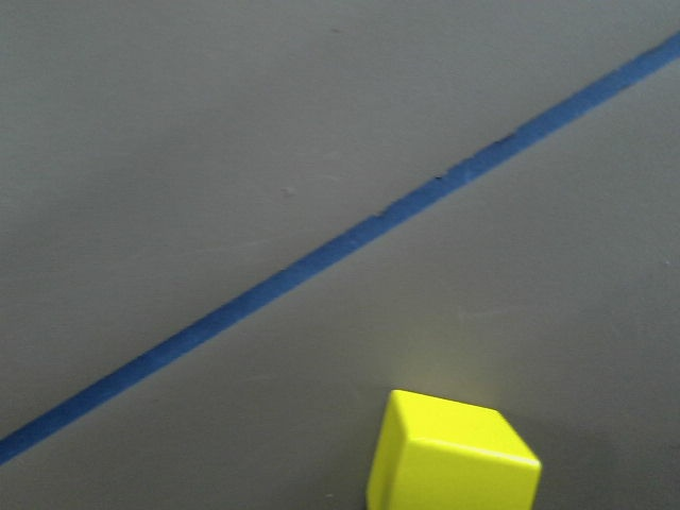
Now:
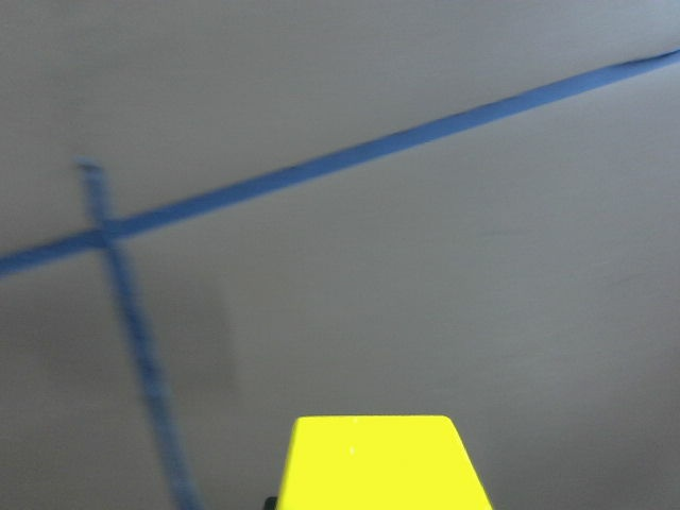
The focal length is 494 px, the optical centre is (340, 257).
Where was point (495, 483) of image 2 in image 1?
out of view
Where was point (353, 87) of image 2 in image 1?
out of view
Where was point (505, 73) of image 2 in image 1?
out of view
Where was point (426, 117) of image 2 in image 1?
out of view
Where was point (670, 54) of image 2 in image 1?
out of view
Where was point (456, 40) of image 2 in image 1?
out of view
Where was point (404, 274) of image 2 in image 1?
out of view
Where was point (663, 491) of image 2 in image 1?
out of view
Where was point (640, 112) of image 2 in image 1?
out of view
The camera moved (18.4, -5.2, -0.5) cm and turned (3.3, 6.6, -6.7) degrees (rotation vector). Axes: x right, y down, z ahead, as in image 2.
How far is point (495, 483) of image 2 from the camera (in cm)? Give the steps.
Same point in image 1: out of view, so can't triangulate
Estimated depth ~ 25.7 cm
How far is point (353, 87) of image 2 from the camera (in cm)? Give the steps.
Same point in image 1: out of view, so can't triangulate
Estimated depth ~ 24.5 cm
